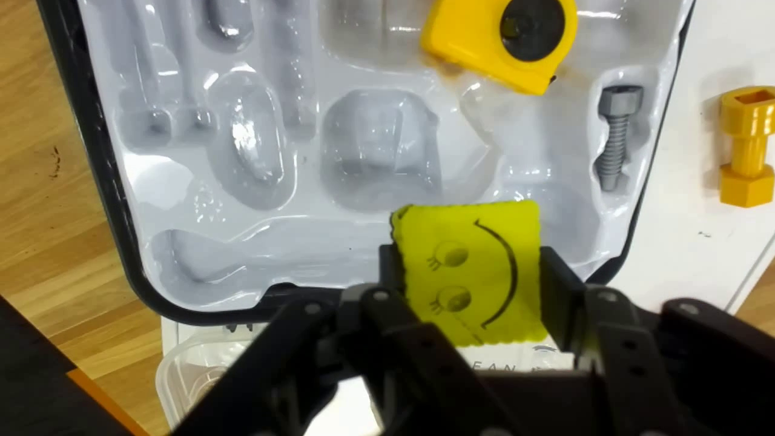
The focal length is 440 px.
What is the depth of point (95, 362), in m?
0.472
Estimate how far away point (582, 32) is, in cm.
22.3
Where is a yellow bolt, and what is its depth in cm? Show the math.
Location: (748, 148)
Endpoints: (746, 87), (746, 207)
Apparent size = 207 − 87 = 120 px
Real size ≈ 7.4 cm
Depth = focal length × real size ÷ apparent size = 440 × 7.4 ÷ 120 = 27.1 cm
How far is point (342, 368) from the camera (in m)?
0.118
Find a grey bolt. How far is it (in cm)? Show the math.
Location: (616, 137)
Endpoints: (600, 184), (624, 84)
Apparent size = √((624 − 600)² + (184 − 84)²) = 103 px
Real size ≈ 4.9 cm
Depth = focal length × real size ÷ apparent size = 440 × 4.9 ÷ 103 = 20.9 cm
